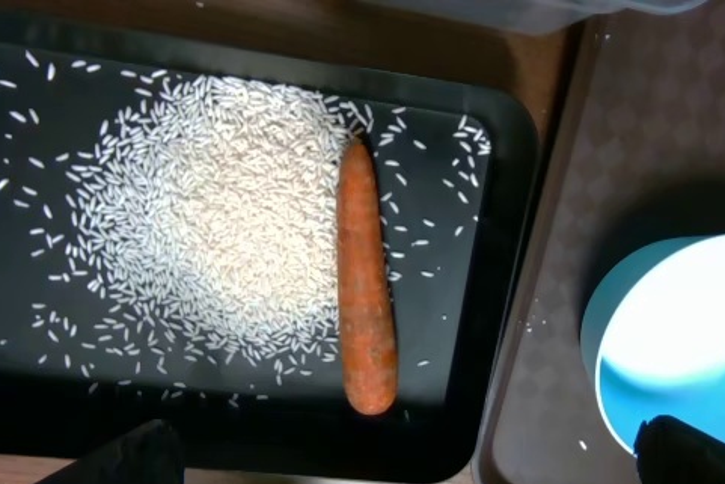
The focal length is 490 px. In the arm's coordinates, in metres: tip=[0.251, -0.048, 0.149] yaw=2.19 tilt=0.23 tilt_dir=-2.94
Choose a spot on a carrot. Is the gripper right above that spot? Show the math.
Carrot: pixel (367, 330)
Where the gripper would land: (376, 273)
Offset right in the picture ≈ -0.006 m
Offset up in the picture ≈ -0.027 m
Picture right, in the arm's axes = (cos(yaw), sin(yaw)) = (cos(2.19), sin(2.19)) = (-0.580, 0.814)
Picture up, in the arm's axes = (-sin(yaw), cos(yaw)) = (-0.814, -0.580)
Move = offset right · picture right + offset up · picture up = -0.006 · (-0.580, 0.814) + (-0.027) · (-0.814, -0.580) = (0.025, 0.011) m
Target = tip + move = (0.251, -0.048) + (0.025, 0.011) = (0.276, -0.037) m
Length of the move = √(0.025² + 0.011²) = 0.027 m
Lined up (within 0.02 m)? 0.027 ≥ 0.02, so no
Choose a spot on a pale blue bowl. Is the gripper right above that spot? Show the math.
Pale blue bowl: pixel (722, 302)
Where the gripper would land: (376, 273)
Offset right in the picture ≈ 0.187 m
Offset up in the picture ≈ -0.022 m
Picture right, in the arm's axes = (cos(yaw), sin(yaw)) = (cos(2.19), sin(2.19)) = (-0.580, 0.814)
Picture up, in the arm's axes = (-sin(yaw), cos(yaw)) = (-0.814, -0.580)
Move = offset right · picture right + offset up · picture up = 0.187 · (-0.580, 0.814) + (-0.022) · (-0.814, -0.580) = (-0.091, 0.165) m
Target = tip + move = (0.251, -0.048) + (-0.091, 0.165) = (0.160, 0.117) m
Length of the move = √((-0.091)² + 0.165²) = 0.188 m
Lined up (within 0.02 m)? 0.188 ≥ 0.02, so no
